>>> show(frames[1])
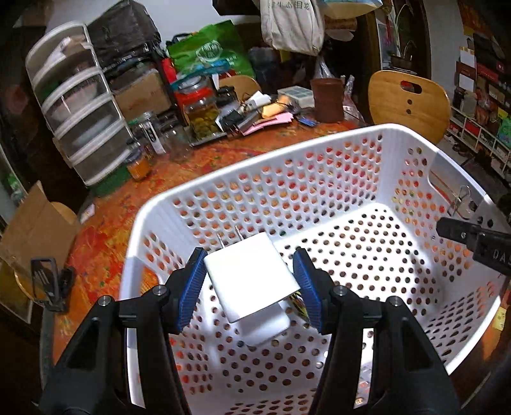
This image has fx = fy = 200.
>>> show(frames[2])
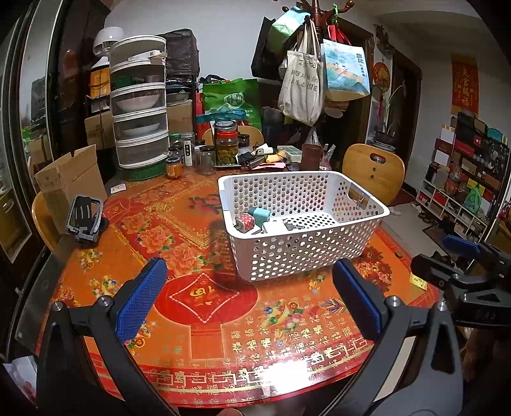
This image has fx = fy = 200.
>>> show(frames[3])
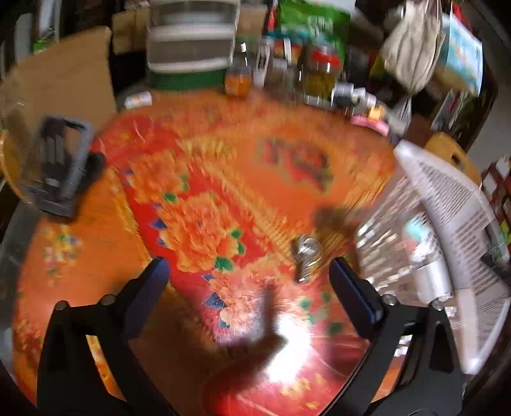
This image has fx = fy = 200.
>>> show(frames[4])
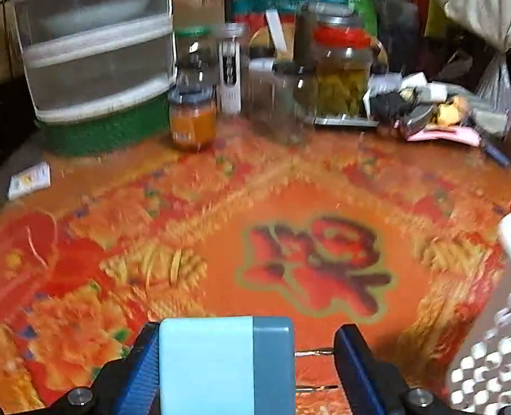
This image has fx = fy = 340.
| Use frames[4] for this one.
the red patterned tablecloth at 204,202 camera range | 14.0 in |
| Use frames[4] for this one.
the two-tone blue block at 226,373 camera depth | 3.6 in |
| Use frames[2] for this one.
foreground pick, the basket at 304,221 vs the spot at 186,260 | the spot at 186,260 |
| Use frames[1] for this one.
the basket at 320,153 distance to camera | 7.3 in |
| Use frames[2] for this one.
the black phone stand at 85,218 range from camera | 14.7 in |
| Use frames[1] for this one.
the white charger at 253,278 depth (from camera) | 3.9 in |
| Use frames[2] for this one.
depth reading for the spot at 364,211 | 15.0 in |
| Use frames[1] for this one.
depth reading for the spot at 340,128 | 17.1 in |
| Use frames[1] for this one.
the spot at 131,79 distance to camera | 26.3 in |
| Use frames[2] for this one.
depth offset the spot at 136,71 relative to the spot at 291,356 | 12.9 in |
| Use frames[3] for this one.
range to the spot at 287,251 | 7.9 in |
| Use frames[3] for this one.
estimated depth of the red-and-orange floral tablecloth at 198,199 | 8.9 in |
